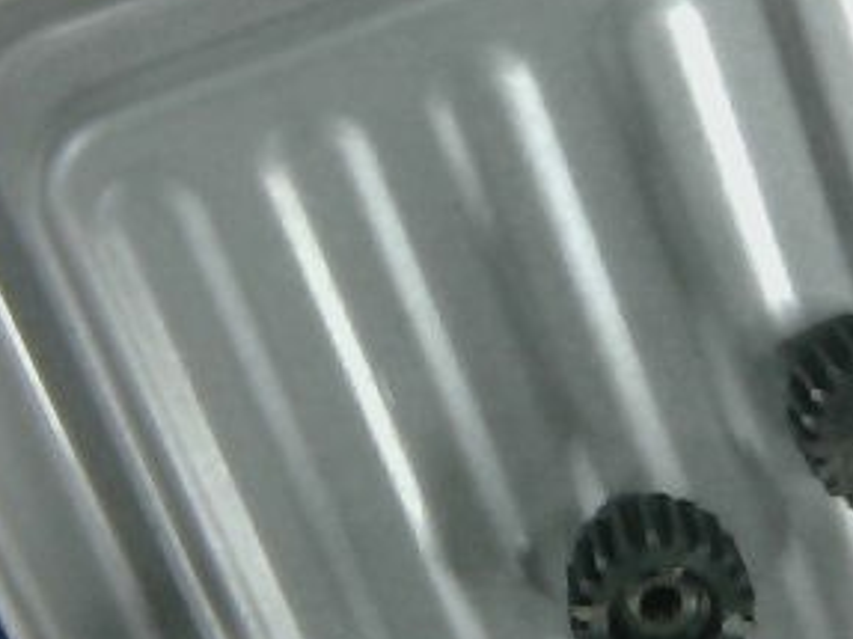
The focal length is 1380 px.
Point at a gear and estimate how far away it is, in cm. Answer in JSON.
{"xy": [661, 598], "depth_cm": 16.6}
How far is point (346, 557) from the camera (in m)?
0.170
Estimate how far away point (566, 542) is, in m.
0.172
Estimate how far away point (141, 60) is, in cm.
15.8
